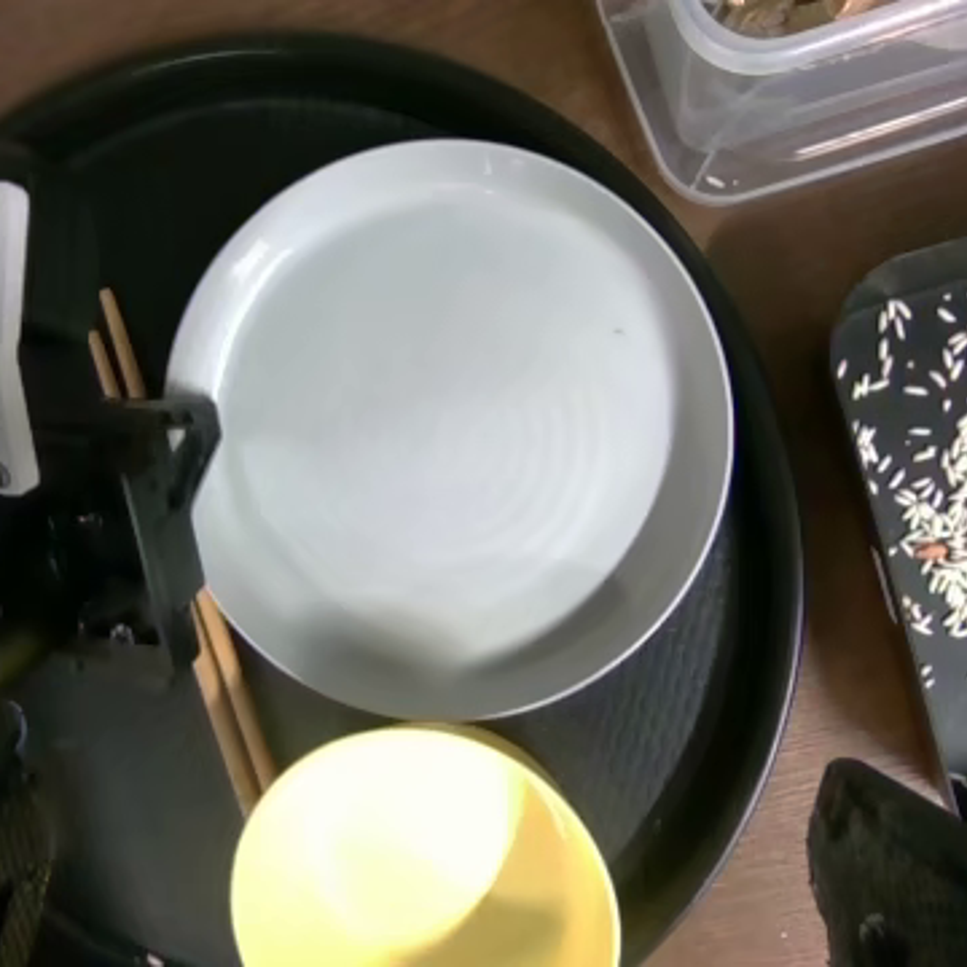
To get the bowl at 417,855 straight ahead of the gripper, up or down in its camera view?

down

How far ahead of the fingertips is the bowl at 417,855, measured along the gripper's pointing direction? Give it in millimeters. Number only.

149

